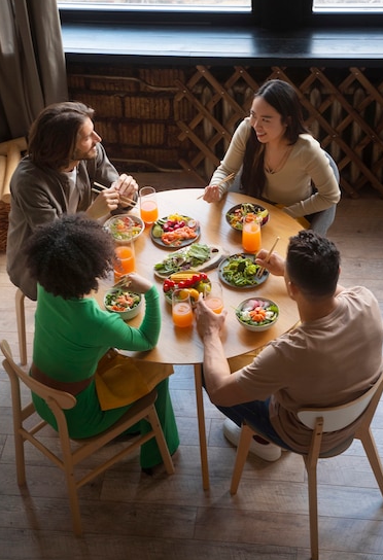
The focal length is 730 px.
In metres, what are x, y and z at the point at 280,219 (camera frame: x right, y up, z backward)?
(0.36, 0.24, -2.96)

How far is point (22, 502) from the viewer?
9.21 ft

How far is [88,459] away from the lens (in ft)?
9.71

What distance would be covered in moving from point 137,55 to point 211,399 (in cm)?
230

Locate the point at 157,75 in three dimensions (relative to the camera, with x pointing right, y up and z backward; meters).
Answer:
(-0.19, 1.14, -4.11)

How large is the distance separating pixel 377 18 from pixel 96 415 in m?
2.82

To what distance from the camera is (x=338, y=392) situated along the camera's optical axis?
220cm

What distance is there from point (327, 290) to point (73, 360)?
843 millimetres

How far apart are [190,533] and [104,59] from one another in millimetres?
2550

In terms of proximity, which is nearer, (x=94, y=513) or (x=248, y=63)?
(x=94, y=513)

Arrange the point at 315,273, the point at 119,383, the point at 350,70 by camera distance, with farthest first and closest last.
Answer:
the point at 350,70
the point at 119,383
the point at 315,273

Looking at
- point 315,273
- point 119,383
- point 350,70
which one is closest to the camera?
point 315,273

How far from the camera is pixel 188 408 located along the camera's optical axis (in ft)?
10.3

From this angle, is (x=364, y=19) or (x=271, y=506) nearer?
(x=271, y=506)

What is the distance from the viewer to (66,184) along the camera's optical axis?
293 centimetres

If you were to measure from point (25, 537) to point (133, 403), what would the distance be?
2.17 ft

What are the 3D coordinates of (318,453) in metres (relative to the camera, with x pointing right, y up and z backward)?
(0.41, -0.56, -2.37)

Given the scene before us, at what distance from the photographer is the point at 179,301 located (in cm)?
254

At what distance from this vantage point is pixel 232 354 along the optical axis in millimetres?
2395

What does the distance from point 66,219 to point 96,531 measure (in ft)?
3.87

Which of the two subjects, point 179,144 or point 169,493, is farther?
point 179,144

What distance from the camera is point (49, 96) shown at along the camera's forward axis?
403 cm

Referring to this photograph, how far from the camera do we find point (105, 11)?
4.25 metres
